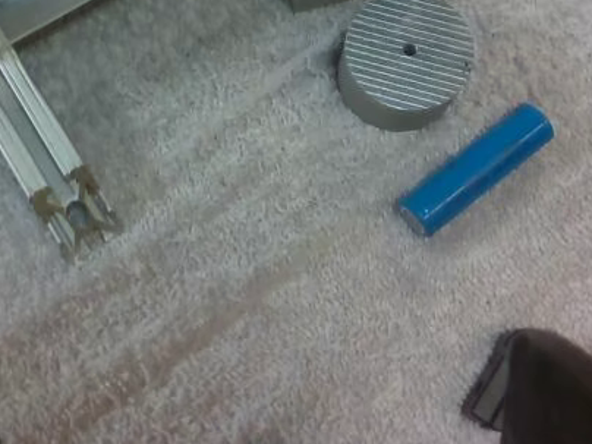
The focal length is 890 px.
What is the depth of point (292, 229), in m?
0.352
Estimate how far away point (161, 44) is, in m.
0.376
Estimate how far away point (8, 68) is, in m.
0.349
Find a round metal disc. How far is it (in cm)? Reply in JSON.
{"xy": [406, 63], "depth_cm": 34.2}
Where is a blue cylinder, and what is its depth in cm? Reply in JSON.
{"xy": [494, 156], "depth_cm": 34.4}
